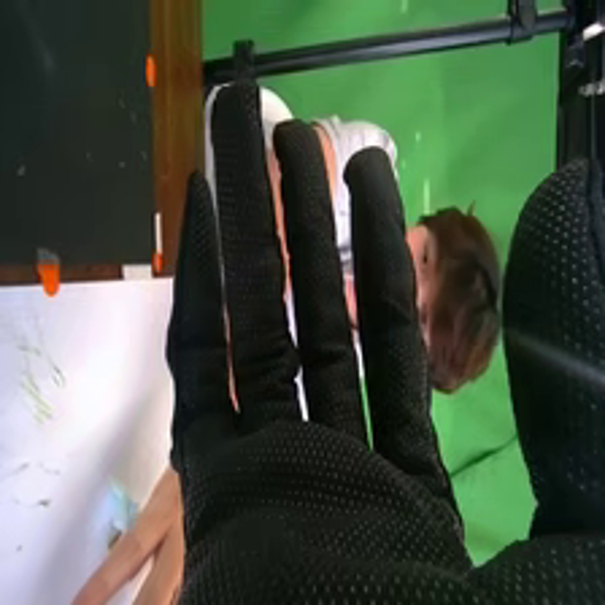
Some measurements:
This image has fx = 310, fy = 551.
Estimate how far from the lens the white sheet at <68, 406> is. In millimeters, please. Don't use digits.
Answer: Two hundred twenty-three millimetres
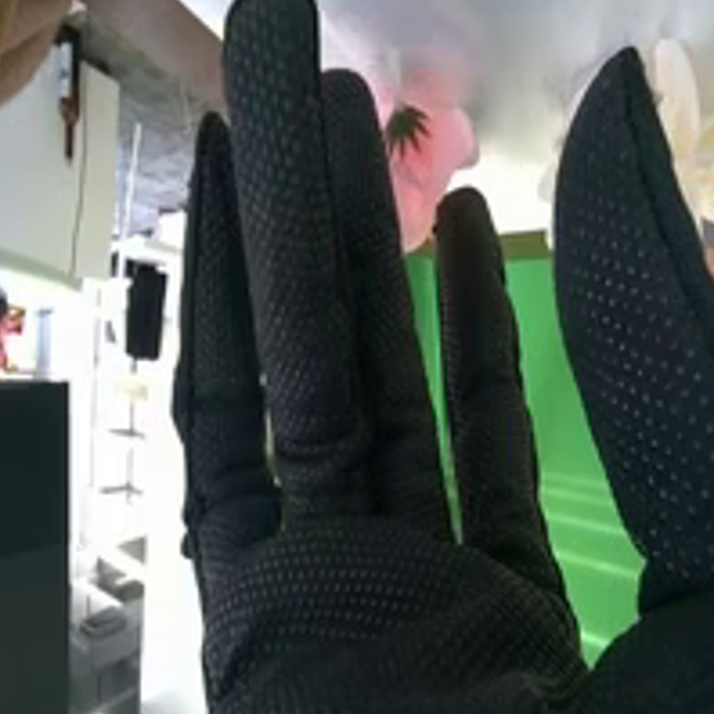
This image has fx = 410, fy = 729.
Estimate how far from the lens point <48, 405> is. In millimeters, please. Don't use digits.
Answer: Seven hundred sixty-five millimetres
